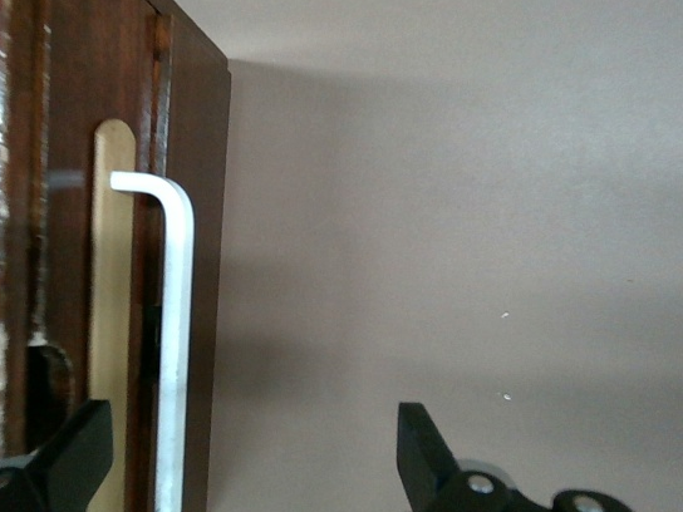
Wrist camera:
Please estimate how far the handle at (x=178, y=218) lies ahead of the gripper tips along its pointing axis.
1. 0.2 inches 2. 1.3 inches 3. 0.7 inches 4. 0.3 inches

2. 1.3 inches

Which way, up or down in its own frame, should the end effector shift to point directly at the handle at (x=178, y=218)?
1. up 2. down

1. up

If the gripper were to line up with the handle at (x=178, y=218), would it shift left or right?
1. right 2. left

2. left

